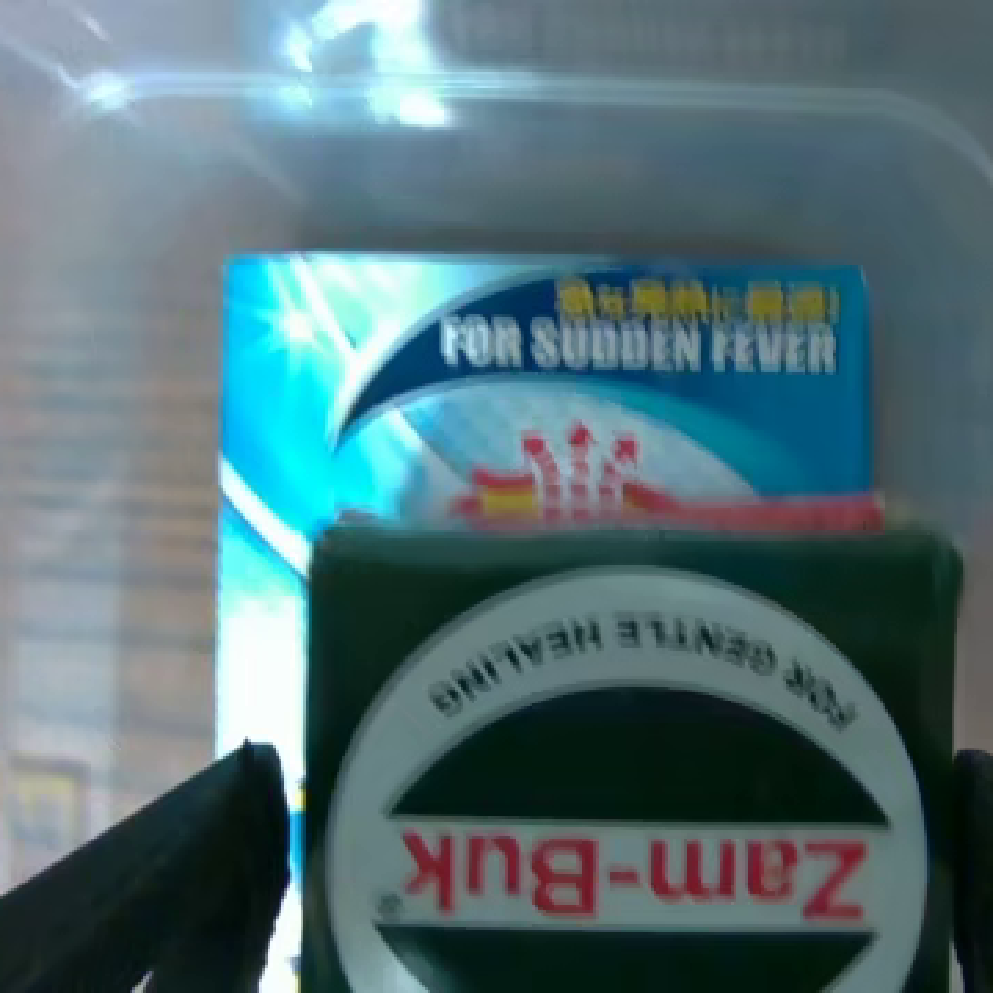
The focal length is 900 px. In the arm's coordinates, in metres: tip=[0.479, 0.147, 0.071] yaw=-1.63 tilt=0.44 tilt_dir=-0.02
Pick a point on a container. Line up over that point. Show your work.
Container: at (17, 161)
Spot straight below the gripper: (610, 821)
Offset right in the picture ≈ -0.117 m
Offset up in the picture ≈ 0.097 m
Picture right, in the arm's axes = (cos(yaw), sin(yaw)) = (cos(-1.63), sin(-1.63)) = (-0.059, -0.998)
Picture up, in the arm's axes = (-sin(yaw), cos(yaw)) = (0.998, -0.059)
Move = offset right × picture right + offset up × picture up = -0.117 × (-0.059, -0.998) + 0.097 × (0.998, -0.059) = (0.104, 0.111) m
Target = tip + move = (0.479, 0.147) + (0.104, 0.111) = (0.583, 0.258) m
Distance to move = √(0.104² + 0.111²) = 0.152 m
Lined up to begin with (within 0.02 m)? 0.152 ≥ 0.02, so no
